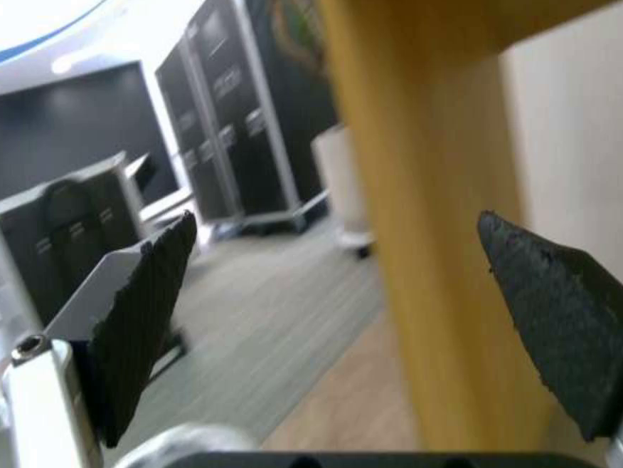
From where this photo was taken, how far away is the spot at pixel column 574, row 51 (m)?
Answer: 0.670
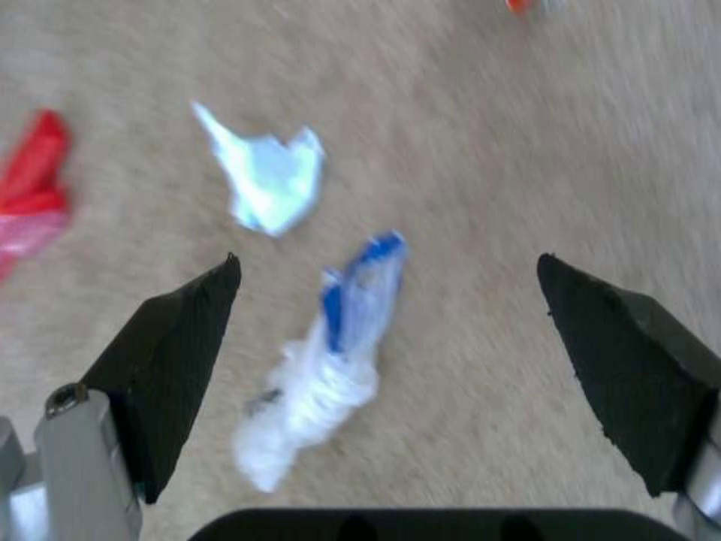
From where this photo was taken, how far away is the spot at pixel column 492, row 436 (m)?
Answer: 0.266
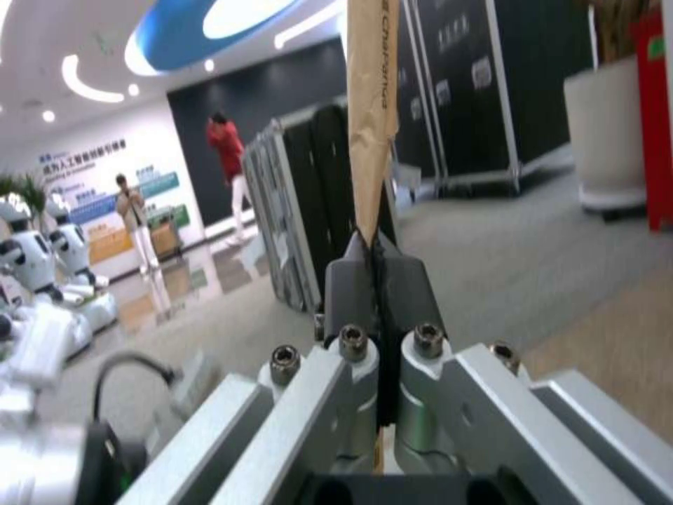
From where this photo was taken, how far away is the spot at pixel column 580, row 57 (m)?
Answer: 2.140
